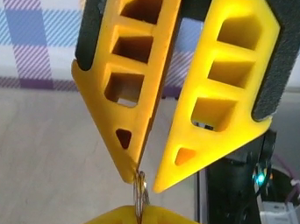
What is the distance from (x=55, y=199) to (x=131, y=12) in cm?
46.2

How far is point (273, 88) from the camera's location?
9.4 centimetres

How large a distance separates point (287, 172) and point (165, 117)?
24.3 centimetres

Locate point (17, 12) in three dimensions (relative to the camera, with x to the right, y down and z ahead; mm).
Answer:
(-302, -226, 760)

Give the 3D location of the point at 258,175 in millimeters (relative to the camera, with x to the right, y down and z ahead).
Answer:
(168, 99, 547)

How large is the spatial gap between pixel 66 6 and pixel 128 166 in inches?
28.00

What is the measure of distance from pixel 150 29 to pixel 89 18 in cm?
1.8

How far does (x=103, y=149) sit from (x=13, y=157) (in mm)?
155

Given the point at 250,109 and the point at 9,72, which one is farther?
the point at 9,72

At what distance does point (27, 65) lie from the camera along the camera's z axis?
0.83 m

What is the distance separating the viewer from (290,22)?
0.298 ft

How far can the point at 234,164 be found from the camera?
0.47 meters

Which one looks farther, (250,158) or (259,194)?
(259,194)

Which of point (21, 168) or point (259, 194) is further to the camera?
point (21, 168)

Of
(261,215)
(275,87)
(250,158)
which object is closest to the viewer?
(275,87)

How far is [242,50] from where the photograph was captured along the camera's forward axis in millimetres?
92

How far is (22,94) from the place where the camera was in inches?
29.78

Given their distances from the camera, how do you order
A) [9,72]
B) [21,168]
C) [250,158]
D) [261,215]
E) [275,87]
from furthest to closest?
[9,72]
[21,168]
[261,215]
[250,158]
[275,87]

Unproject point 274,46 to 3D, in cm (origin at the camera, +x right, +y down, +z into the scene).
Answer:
(3.3, -1.8, 9.2)

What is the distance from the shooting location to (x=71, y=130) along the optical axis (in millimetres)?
650

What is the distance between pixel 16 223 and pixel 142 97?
0.45 metres

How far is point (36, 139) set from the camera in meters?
0.63

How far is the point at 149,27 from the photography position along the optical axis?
0.09 m
